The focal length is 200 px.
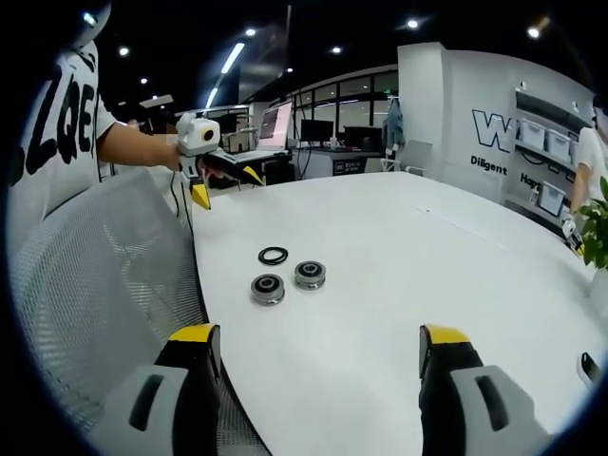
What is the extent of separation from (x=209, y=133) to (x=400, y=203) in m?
0.551

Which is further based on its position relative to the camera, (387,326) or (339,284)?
(339,284)

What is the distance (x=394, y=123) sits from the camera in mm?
2064

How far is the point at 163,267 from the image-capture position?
0.225 metres

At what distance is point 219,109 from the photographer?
13.622 ft

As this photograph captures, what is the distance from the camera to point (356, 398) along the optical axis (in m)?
0.130

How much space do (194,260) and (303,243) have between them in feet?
0.689

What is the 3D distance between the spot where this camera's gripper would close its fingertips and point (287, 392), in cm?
8.2

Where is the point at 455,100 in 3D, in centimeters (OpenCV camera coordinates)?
(179.1, -167.3, 161.5)

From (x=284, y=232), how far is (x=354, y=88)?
4.114 metres

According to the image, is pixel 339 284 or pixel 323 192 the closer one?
pixel 339 284

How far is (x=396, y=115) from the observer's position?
2.022 metres

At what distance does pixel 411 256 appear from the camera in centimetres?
32.6

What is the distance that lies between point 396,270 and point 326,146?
8.017 feet

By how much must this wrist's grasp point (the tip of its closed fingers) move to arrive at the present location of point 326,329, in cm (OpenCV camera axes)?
(1.2, 4.2, 7.9)

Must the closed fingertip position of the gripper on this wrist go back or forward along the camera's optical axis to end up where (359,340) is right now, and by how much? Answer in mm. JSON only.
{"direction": "forward", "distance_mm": 63}

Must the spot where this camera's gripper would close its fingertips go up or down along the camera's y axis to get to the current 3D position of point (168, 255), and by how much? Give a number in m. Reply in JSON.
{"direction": "up", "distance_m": 0.029}

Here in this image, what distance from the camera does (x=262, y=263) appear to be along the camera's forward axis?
0.311 metres

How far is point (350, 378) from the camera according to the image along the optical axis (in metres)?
0.149

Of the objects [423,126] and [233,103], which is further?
[233,103]

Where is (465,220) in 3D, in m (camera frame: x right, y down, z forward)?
(0.468, -0.040, 0.484)

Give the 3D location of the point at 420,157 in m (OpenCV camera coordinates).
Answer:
(1.335, -0.949, 2.108)

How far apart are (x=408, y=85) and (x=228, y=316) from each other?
117.33 inches

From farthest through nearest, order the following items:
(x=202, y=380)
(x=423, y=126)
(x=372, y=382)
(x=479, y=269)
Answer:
1. (x=423, y=126)
2. (x=479, y=269)
3. (x=372, y=382)
4. (x=202, y=380)

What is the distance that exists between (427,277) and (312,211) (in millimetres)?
323

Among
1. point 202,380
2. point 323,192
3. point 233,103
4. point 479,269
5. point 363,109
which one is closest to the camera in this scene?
point 202,380

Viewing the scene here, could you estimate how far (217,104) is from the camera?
13.201ft
